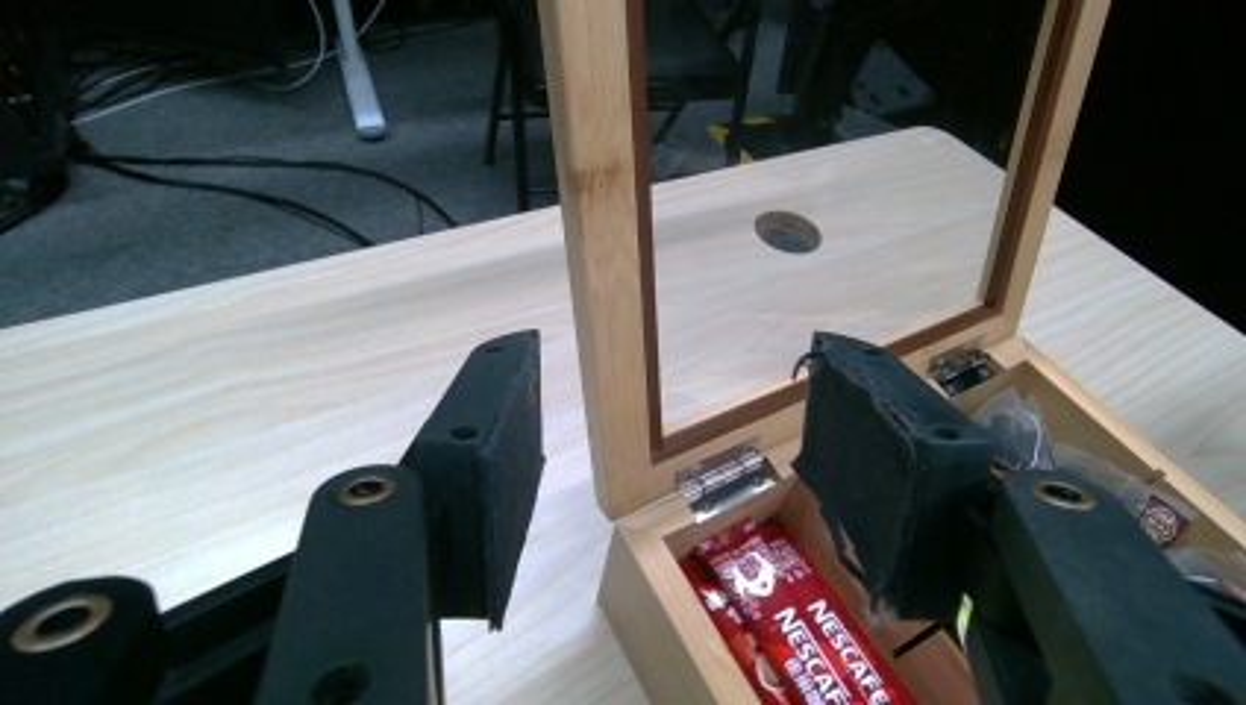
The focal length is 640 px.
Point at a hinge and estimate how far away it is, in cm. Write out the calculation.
Pixel: (733, 477)
Endpoints: (715, 457), (737, 502)
Size in the image = √((737 − 715)² + (502 − 457)²) = 50 px
Actual size ≈ 1.8 cm
Depth = focal length × actual size / size in the image = 640 × 1.8 / 50 = 23.0 cm
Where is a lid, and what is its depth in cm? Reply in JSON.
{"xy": [703, 301], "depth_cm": 21.4}
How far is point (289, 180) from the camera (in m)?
1.427
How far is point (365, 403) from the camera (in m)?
0.331
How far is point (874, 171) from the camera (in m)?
0.235
